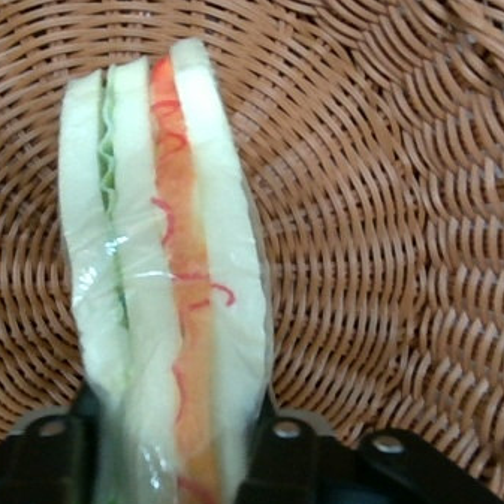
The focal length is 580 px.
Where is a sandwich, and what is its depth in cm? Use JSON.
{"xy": [169, 296], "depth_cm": 13.7}
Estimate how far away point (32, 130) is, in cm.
20.9
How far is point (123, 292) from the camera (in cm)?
13.9
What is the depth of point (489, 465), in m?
0.192
